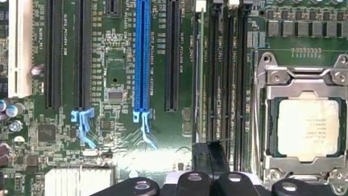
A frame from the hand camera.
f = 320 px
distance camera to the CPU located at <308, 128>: 22.1 cm.
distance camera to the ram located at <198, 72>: 22.3 cm.
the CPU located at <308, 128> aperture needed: 4.4 cm.
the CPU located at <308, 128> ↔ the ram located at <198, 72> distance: 8.6 cm.
